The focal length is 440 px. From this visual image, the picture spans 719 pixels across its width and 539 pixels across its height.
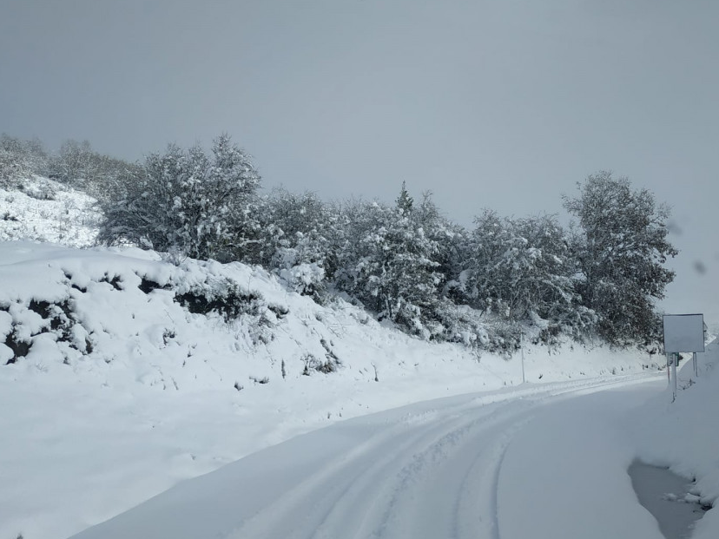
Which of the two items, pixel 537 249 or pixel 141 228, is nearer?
pixel 141 228

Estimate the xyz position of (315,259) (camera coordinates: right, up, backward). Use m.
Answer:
(-1.87, 0.37, -20.12)

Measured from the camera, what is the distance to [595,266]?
29173 millimetres

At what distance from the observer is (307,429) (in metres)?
9.71

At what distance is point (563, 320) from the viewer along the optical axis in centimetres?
2632

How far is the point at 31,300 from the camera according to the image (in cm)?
864

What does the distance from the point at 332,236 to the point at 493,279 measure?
9.76 m

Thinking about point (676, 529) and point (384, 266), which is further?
point (384, 266)

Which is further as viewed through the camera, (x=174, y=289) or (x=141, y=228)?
(x=141, y=228)

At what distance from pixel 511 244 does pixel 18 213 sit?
24634 millimetres

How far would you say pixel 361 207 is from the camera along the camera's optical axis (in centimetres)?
2541

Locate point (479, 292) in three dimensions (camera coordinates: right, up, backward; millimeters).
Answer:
(7274, -1421, -25572)

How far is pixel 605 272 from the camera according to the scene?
29100mm

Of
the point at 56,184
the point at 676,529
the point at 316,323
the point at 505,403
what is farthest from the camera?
the point at 56,184

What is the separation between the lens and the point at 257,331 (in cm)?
1272

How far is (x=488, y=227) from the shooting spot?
26465 mm

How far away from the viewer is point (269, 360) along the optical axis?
40.1 feet

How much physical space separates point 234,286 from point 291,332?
2264 millimetres

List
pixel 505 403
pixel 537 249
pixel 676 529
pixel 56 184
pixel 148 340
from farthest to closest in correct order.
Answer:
pixel 56 184 > pixel 537 249 > pixel 505 403 > pixel 148 340 > pixel 676 529

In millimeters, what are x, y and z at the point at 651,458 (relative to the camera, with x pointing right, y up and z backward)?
(4971, -3207, -6708)

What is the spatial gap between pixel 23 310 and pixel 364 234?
15.9 metres

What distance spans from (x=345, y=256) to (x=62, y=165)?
25010mm

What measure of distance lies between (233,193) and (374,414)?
10.4m
